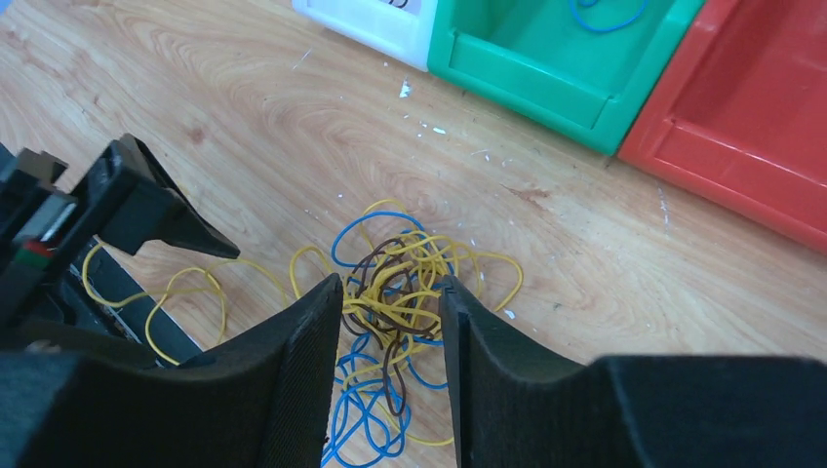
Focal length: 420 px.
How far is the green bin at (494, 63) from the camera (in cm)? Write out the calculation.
Real size ~ 11.7 cm
Edges: (439, 77), (658, 77)
Apparent size = 658 - 439 = 219 px
Depth = focal length * real size / apparent size = 420 * 11.7 / 219 = 22.4 cm
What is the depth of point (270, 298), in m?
0.28
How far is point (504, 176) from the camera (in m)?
0.26
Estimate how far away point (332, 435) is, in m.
0.24
